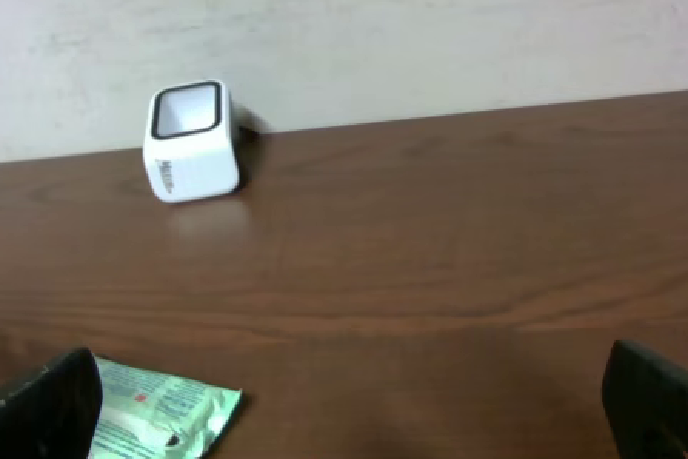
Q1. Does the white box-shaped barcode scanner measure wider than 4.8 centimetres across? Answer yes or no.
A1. yes

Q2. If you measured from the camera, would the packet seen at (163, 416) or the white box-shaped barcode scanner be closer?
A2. the packet

